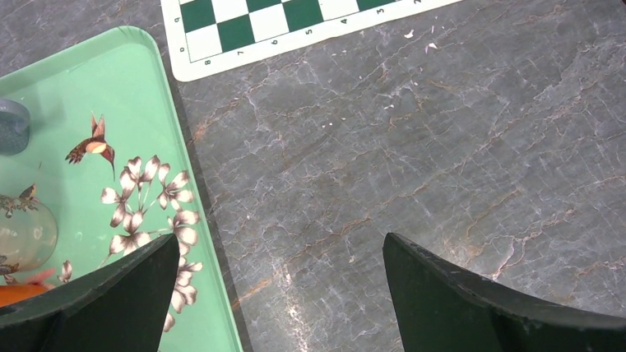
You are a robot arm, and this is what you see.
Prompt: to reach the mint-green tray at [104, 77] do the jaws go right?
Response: no

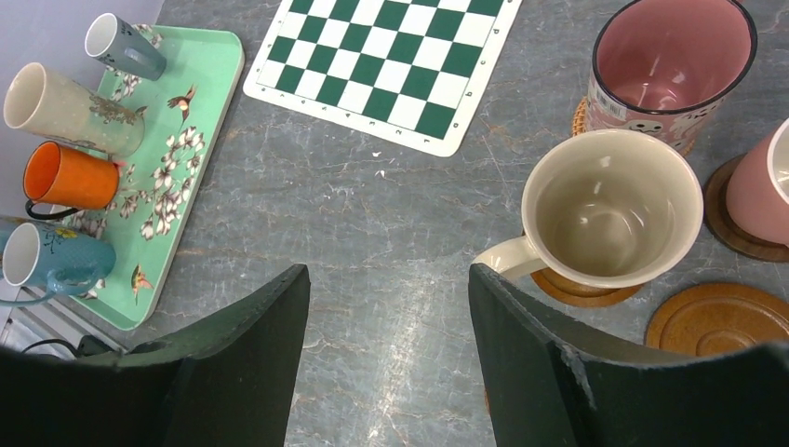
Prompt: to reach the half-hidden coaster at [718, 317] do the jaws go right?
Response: yes

